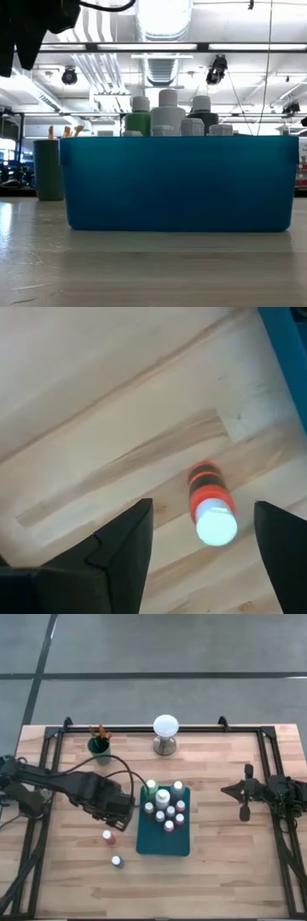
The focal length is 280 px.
Projected onto the approach axis, the distance from the fingertips to the red bottle at (x=207, y=505) comes to 7.3cm.
The side-to-side move that centers the gripper on the red bottle at (x=207, y=505) is 0.9cm to the right.
